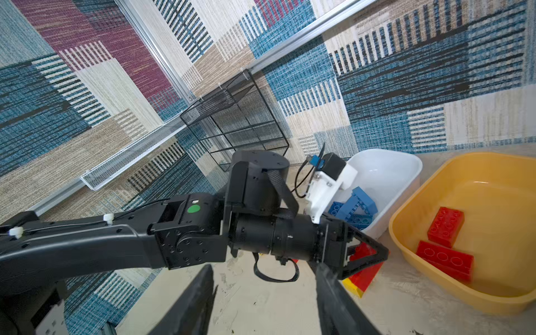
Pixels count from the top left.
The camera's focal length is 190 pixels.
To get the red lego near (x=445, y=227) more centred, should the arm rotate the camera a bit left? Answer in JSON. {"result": "no"}
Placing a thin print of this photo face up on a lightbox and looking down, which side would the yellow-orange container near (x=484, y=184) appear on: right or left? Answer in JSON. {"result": "right"}
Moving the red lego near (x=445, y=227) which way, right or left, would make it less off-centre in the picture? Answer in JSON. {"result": "left"}
